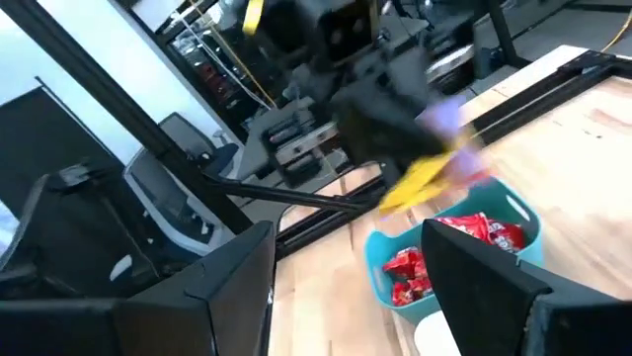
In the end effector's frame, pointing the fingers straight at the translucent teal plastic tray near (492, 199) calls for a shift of 22.1 centimetres right and 12.4 centimetres down.
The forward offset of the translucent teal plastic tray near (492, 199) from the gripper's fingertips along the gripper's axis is 30.4 centimetres.
